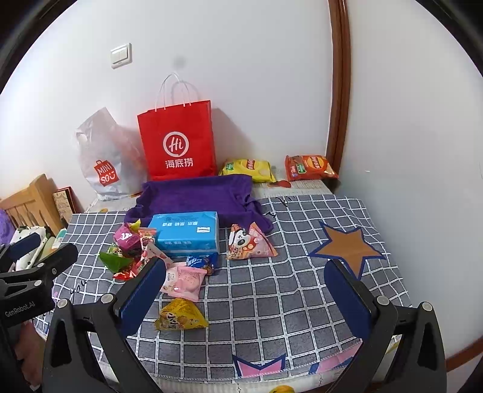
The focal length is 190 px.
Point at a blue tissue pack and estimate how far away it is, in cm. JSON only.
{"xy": [181, 234], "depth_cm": 35.3}
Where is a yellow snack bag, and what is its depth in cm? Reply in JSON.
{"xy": [180, 314], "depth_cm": 23.1}
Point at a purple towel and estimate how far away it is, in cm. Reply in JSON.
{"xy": [225, 195], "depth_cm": 55.7}
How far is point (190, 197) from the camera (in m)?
0.555
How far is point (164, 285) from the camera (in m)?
0.300
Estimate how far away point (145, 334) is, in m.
0.227
